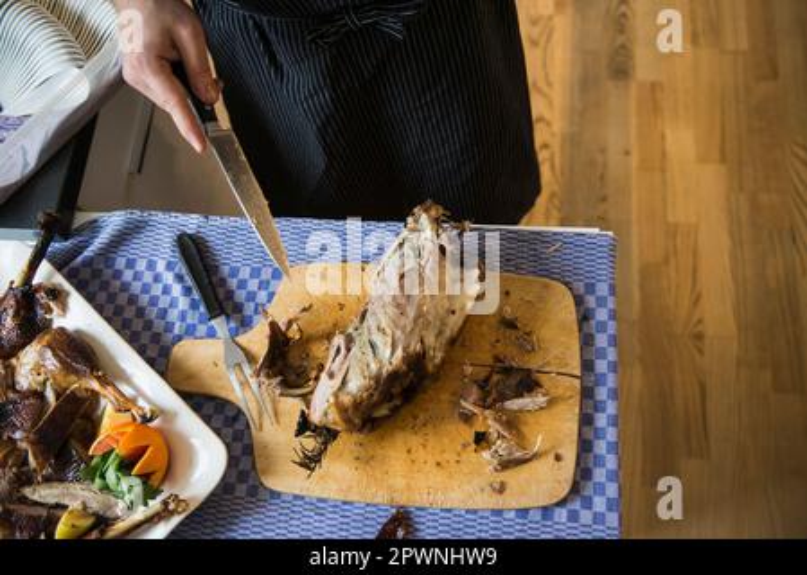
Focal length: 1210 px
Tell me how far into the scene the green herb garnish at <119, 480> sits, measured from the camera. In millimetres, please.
1221

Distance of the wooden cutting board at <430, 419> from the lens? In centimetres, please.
127.4

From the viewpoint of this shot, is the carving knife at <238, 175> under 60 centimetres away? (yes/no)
No

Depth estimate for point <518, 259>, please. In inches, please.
53.3

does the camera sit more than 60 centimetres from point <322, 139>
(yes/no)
Yes

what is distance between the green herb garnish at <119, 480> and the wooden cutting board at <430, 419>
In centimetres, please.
32.4

